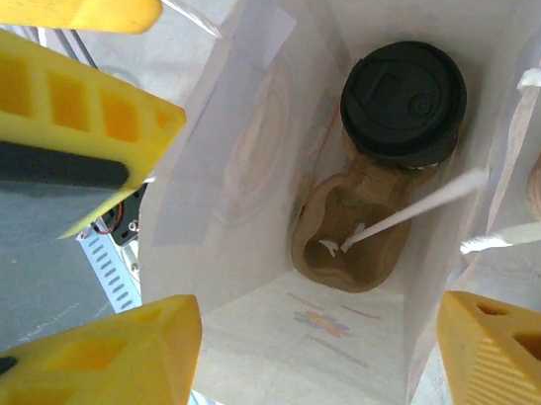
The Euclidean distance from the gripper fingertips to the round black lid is 20 cm.
